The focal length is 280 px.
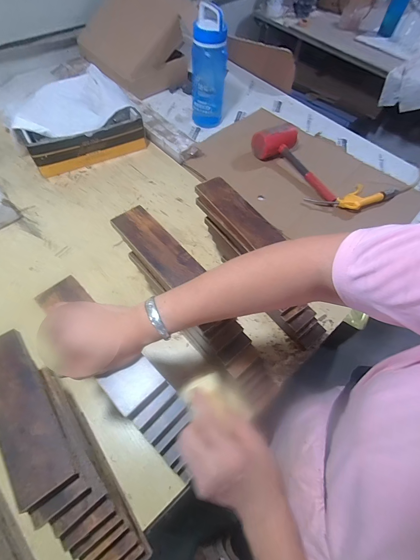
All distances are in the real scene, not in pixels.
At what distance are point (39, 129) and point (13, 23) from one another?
26.83 inches

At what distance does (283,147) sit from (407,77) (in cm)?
90.7

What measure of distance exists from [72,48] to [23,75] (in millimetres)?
225

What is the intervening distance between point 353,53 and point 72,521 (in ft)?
6.605

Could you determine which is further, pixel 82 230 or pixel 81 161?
pixel 81 161

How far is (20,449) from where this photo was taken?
1.051ft

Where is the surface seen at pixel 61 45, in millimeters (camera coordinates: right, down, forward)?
(-597, -943, 1135)

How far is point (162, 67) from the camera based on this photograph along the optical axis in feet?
3.605

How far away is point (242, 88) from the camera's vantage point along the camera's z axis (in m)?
1.118

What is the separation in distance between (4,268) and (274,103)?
1.094m

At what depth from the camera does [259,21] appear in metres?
1.631

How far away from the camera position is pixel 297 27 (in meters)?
1.554

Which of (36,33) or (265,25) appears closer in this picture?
(36,33)

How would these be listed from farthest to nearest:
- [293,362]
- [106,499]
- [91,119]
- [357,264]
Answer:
[91,119] > [293,362] > [106,499] > [357,264]

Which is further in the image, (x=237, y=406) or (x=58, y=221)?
(x=58, y=221)

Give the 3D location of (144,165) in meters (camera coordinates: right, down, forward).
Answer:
(-0.192, -0.338, 0.821)

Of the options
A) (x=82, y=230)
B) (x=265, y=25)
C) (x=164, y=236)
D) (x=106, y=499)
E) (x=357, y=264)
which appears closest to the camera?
(x=357, y=264)

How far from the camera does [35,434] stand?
1.089 ft

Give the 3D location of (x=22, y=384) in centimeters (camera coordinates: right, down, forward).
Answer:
(-24.5, 13.6, 36.2)

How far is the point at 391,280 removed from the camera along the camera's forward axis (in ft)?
0.755

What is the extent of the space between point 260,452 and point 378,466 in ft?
0.384

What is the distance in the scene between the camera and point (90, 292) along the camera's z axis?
600 millimetres

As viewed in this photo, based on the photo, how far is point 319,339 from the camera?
1.820ft
